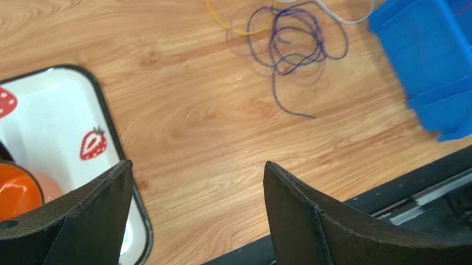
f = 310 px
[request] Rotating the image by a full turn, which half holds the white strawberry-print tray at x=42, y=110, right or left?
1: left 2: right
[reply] 1
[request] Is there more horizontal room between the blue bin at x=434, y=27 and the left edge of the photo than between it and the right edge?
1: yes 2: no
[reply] 1
